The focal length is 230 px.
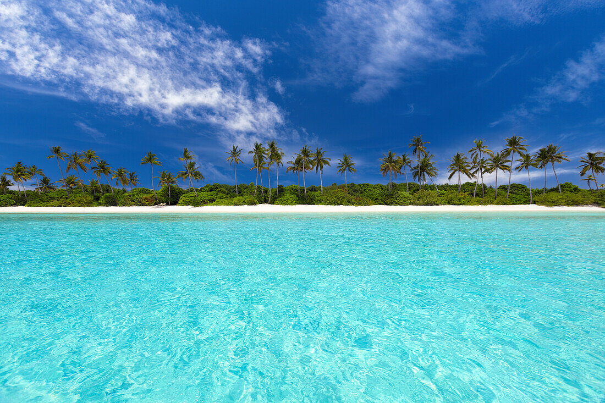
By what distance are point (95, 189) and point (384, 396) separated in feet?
240

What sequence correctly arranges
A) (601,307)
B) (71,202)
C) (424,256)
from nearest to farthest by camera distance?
(601,307)
(424,256)
(71,202)

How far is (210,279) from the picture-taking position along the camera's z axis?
6.38m

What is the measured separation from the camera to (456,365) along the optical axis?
3.09 m

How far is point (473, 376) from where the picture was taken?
9.50 feet

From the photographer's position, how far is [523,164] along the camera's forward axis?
4734 cm

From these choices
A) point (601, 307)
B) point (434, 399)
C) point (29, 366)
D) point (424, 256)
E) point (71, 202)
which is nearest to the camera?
point (434, 399)

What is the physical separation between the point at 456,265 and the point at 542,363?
4.71m

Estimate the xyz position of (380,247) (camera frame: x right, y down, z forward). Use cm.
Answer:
(342, 202, 999)

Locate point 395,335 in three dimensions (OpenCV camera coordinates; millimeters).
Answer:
(1554, 2228, 3818)

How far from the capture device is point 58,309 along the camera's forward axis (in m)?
4.70

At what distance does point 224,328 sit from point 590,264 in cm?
1120

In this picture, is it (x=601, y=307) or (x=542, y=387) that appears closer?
(x=542, y=387)

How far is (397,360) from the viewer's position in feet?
10.6

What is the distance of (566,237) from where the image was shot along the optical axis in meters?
12.2

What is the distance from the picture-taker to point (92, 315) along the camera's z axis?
4.42m

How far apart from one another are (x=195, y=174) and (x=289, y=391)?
178 ft

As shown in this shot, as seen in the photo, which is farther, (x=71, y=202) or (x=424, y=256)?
(x=71, y=202)

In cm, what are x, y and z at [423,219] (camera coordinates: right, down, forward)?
(1218, 178, 2311)

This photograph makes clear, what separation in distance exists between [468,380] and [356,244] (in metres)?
7.94

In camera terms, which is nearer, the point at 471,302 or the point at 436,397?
the point at 436,397

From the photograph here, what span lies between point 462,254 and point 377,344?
23.4ft

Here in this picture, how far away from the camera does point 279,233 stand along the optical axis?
1410 centimetres
